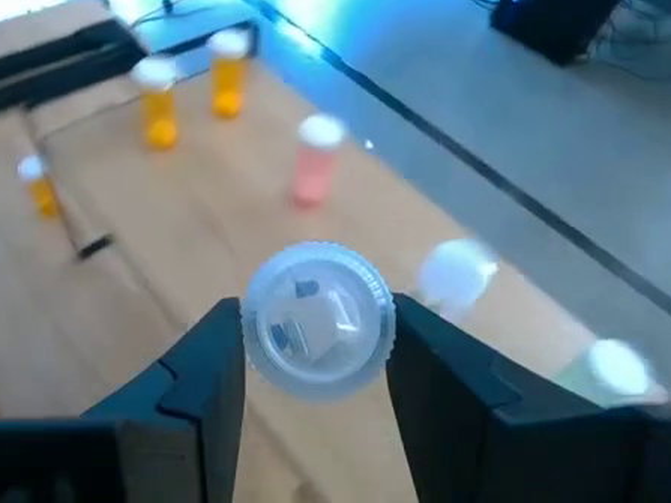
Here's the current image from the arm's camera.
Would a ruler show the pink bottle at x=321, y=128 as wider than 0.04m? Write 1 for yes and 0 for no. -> 0
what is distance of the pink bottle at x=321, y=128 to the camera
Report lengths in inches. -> Roughly 11.6in.
